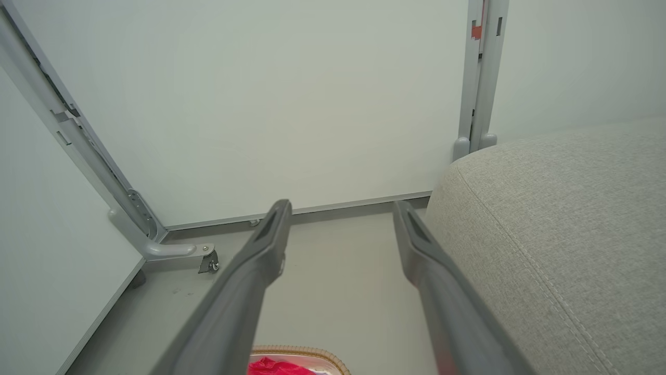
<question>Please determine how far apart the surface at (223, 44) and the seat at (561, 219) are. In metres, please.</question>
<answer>0.67 m.</answer>
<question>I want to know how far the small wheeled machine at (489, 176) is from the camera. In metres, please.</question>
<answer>No small wheeled machine visible.</answer>
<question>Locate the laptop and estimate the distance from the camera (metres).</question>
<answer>Laptop not found.</answer>
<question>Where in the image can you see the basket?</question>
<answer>(301, 349)</answer>
